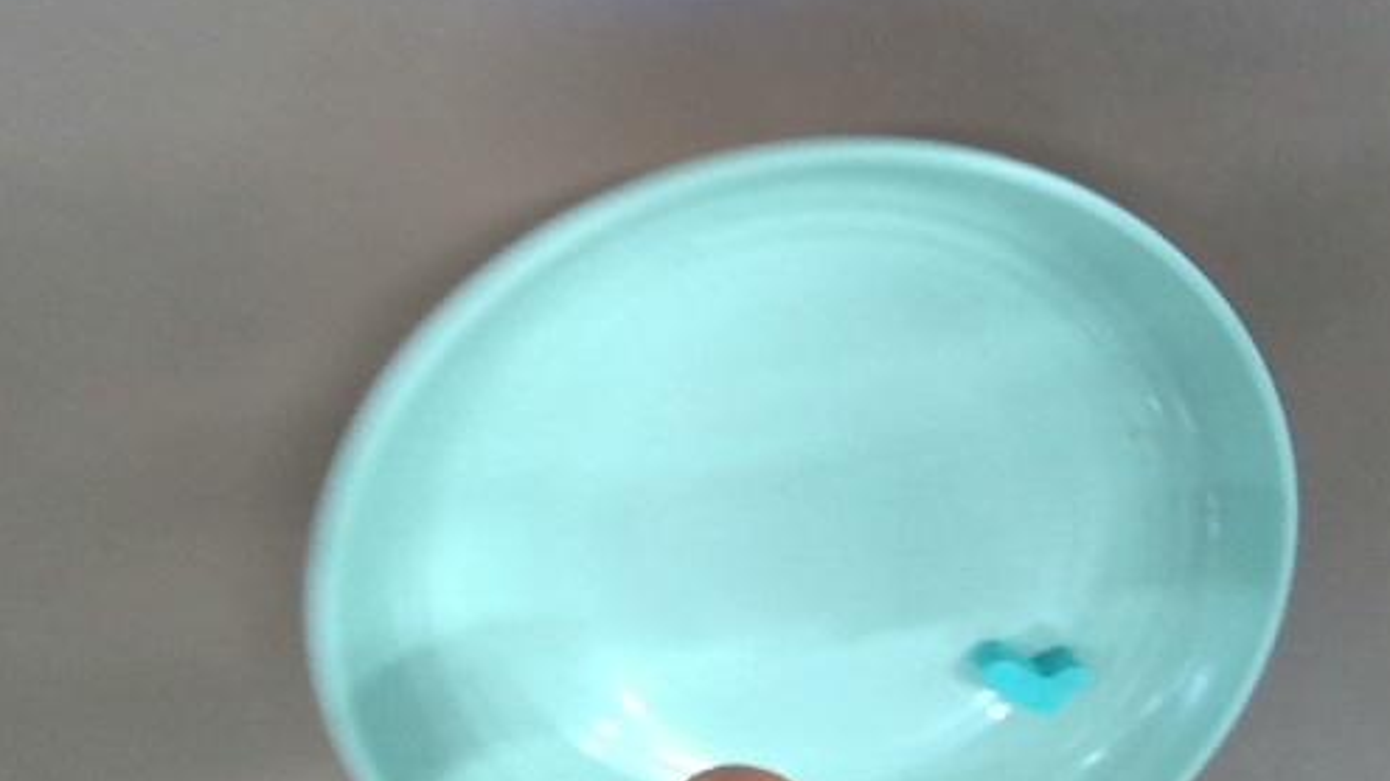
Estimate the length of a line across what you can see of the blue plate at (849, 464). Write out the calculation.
Actual size ≈ 19.0 cm
Opposite edges: (318, 512), (1292, 546)
Apparent size = √((1292 − 318)² + (546 − 512)²) = 975 px
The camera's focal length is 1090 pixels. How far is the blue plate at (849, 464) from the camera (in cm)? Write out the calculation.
Distance = focal length × actual size / apparent size = 1090 × 19.0 / 975 = 21.2 cm
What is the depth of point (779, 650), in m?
0.247
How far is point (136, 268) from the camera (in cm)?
18.9
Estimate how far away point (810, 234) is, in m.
0.202
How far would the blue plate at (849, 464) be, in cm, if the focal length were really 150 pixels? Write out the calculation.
Distance = focal length × actual size / apparent size = 150 × 19.0 / 975 = 2.9 cm
